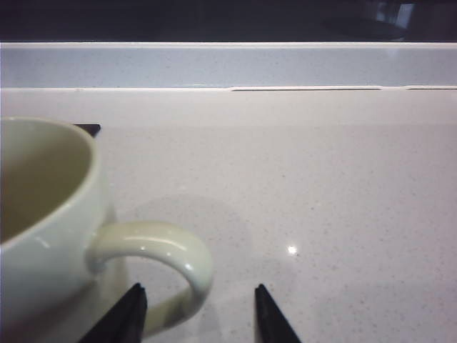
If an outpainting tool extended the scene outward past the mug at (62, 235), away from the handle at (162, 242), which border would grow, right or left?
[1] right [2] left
2
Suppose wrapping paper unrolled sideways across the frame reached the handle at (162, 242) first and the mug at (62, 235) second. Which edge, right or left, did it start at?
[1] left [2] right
2
